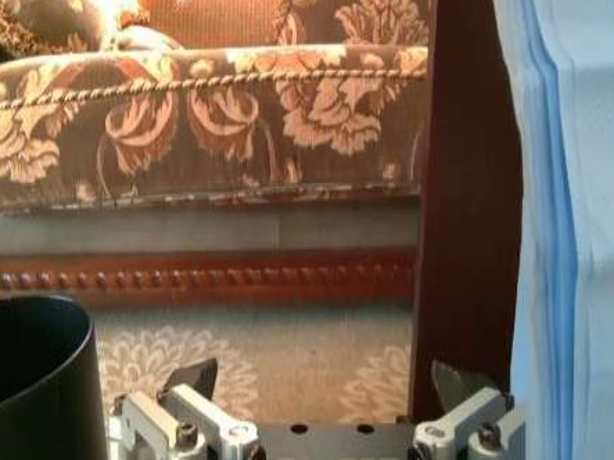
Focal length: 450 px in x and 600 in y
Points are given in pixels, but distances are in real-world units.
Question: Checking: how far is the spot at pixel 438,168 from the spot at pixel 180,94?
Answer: About 488mm.

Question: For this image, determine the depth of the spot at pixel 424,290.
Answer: About 598mm.

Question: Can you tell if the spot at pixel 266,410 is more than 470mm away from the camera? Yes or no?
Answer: Yes.

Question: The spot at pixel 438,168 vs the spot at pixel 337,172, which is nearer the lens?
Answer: The spot at pixel 438,168.

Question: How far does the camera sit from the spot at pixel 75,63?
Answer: About 841mm.

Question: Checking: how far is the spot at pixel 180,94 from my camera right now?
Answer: About 821mm.

